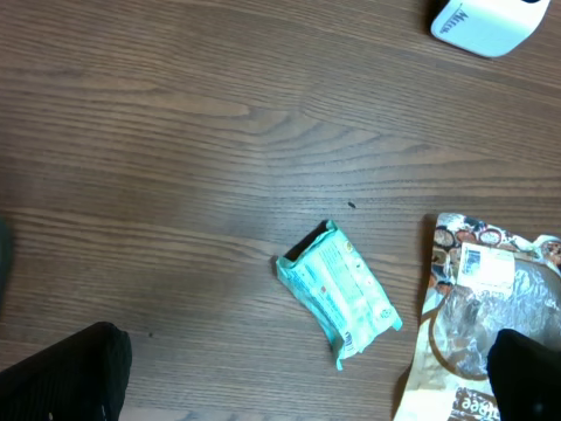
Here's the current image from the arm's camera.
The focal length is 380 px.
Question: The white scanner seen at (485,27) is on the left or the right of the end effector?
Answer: Confirmed: right.

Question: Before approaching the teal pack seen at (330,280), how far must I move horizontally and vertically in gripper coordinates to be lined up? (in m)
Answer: Move the gripper 0.020 m right and 0.131 m down.

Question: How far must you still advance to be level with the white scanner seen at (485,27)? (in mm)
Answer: 328 mm ahead.

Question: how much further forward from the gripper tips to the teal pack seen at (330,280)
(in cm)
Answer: Close to 20.6 cm.

